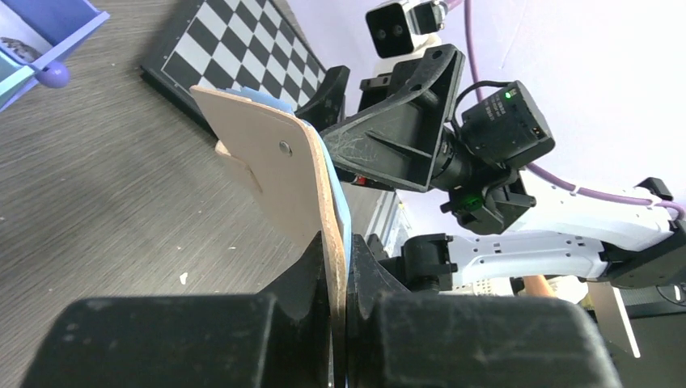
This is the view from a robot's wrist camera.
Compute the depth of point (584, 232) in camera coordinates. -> 40.1 cm
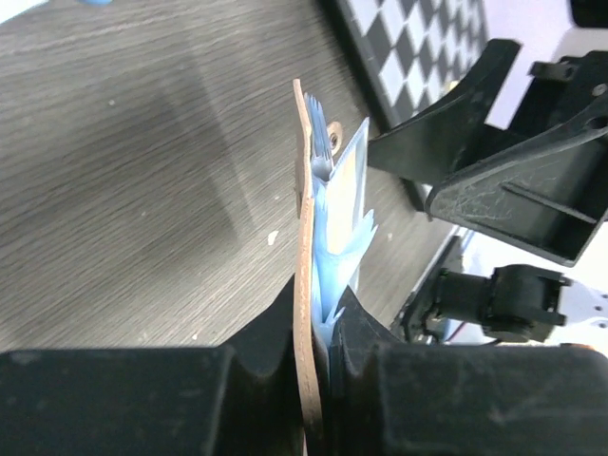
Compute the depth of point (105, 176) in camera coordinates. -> 19.0 cm
